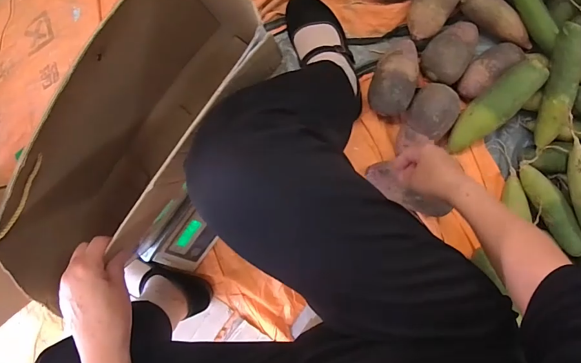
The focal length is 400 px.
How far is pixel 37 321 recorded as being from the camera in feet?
2.52

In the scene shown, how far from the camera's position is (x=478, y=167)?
66.6 centimetres

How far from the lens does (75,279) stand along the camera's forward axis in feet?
1.02

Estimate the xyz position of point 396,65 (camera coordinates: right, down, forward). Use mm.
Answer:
(164, -190, 605)

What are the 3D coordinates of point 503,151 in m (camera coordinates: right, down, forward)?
(0.392, -0.067, 0.664)

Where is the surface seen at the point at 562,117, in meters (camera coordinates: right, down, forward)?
(0.463, -0.131, 0.565)

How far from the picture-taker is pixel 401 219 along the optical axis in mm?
366

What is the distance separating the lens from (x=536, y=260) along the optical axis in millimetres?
309

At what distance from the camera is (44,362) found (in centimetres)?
34.2

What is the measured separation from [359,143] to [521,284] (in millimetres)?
424

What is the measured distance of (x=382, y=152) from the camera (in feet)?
2.26

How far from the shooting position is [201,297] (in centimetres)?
68.6

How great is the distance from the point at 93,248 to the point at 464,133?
1.927 feet

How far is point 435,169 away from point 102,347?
16.06 inches

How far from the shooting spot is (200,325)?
0.75 metres
